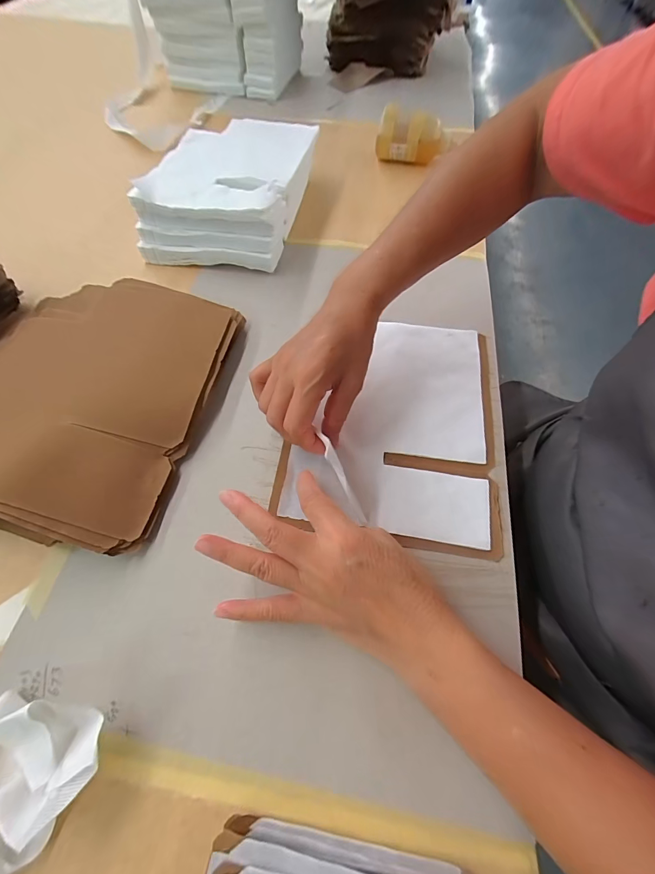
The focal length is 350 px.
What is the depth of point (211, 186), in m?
0.453
